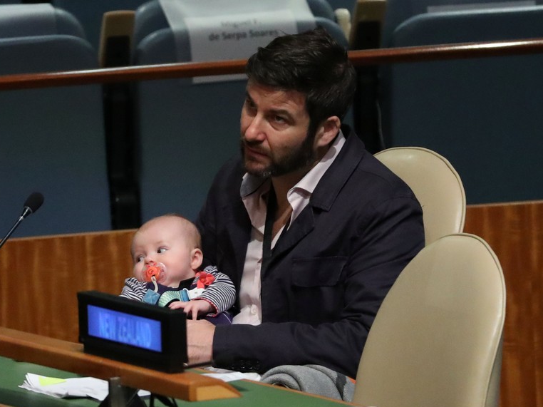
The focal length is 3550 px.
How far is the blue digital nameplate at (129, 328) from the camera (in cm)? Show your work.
Edge pixels: (87, 319), (161, 337)
Real size ≈ 12.3 cm
Size in the image = sqrt((161 - 87)^2 + (337 - 319)^2) = 76 px
Distance = focal length * real size / size in the image = 3550 * 12.3 / 76 = 574.5 cm
